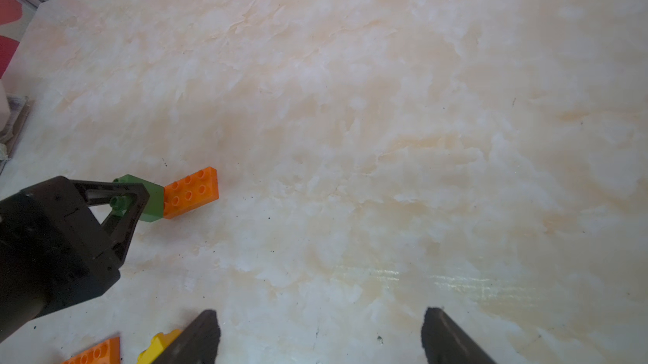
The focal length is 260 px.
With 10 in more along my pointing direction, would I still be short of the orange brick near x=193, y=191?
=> nope
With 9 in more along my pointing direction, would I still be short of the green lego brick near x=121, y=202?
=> nope
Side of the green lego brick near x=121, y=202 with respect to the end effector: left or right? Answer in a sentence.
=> Relative to the gripper, the green lego brick near x=121, y=202 is on the left.
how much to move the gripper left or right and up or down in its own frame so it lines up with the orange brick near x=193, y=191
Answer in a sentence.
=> The alignment correction needed for the orange brick near x=193, y=191 in the tool frame is 0.127 m left and 0.040 m down.
